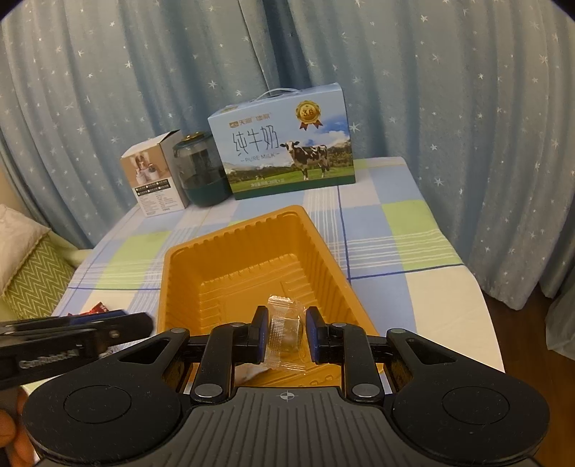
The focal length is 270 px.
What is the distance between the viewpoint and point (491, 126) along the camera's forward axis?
58.9 centimetres

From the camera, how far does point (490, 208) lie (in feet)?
2.584

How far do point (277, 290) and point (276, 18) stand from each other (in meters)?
0.668

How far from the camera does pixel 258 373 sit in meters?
0.267

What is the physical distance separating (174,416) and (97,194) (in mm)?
1186

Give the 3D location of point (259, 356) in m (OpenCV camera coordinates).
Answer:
(-0.010, 0.038, 0.091)

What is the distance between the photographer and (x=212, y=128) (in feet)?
1.641

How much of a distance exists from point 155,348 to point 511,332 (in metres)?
1.343

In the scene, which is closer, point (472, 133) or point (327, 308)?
point (327, 308)

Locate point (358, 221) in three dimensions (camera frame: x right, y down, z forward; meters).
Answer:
(0.120, -0.046, 0.442)

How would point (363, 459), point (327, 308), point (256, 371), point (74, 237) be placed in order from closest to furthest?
1. point (363, 459)
2. point (256, 371)
3. point (327, 308)
4. point (74, 237)

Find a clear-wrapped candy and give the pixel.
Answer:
(286, 332)

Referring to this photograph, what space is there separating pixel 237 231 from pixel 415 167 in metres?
0.579

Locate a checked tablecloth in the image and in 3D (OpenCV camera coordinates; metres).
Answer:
(395, 230), at (0.172, -0.029, 0.403)

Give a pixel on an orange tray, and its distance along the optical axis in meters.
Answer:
[248, 248], 0.397 meters

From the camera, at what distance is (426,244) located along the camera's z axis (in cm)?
36.2

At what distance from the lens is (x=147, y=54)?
21.80 inches

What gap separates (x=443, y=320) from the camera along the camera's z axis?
0.268 m

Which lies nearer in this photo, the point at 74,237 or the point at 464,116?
the point at 464,116

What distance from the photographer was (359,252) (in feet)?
1.262
